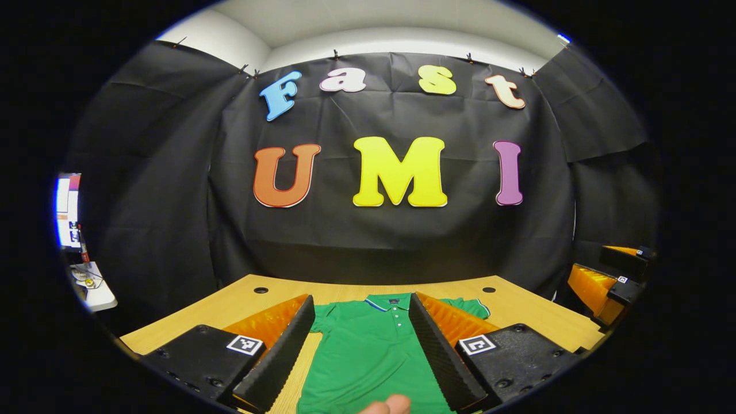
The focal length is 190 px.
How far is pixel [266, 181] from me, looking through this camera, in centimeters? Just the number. 64.9
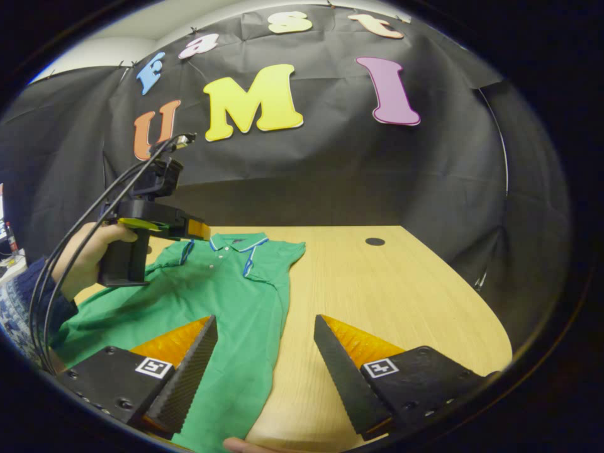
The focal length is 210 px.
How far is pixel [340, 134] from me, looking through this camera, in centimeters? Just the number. 51.3
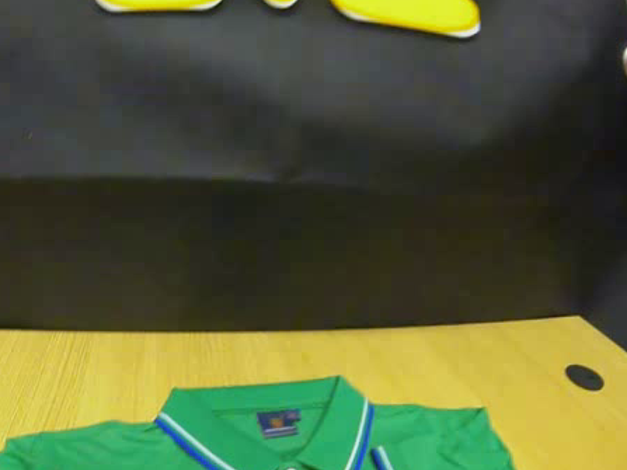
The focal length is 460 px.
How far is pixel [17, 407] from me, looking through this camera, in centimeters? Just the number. 27.1
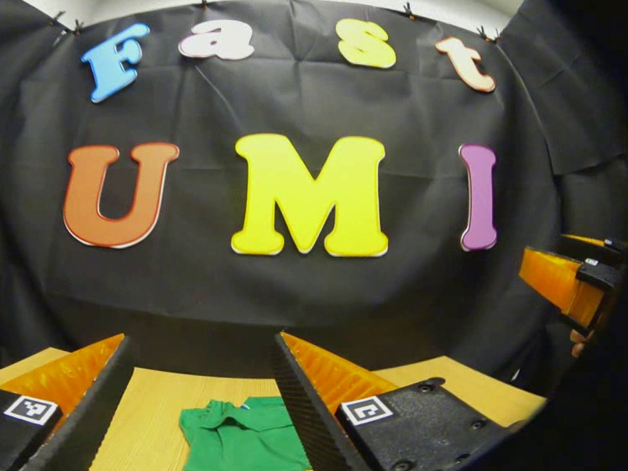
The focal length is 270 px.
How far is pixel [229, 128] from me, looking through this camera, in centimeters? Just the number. 51.3
